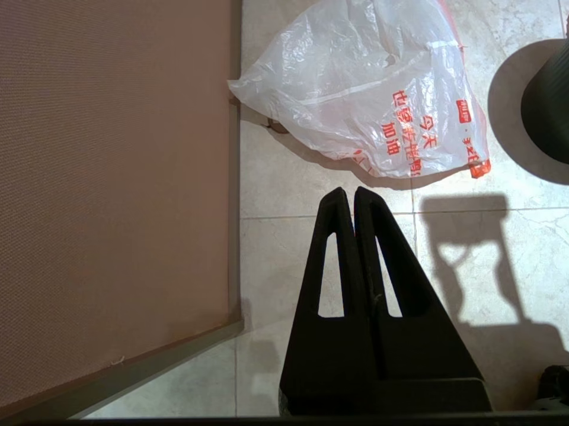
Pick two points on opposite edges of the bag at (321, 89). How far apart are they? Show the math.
Physical size ≈ 37.7 cm
Endpoints: (230, 89), (469, 89)
Size in pixels = 469 − 230 = 239 px
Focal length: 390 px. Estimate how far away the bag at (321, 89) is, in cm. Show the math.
Depth = focal length × physical size / size in pixels = 390 × 37.7 / 239 = 61.5 cm
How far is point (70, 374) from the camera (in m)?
0.287
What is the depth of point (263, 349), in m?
0.639
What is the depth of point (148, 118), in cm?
39.4
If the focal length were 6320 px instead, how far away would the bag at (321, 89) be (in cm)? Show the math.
Depth = focal length × physical size / size in pixels = 6320 × 37.7 / 239 = 996.9 cm
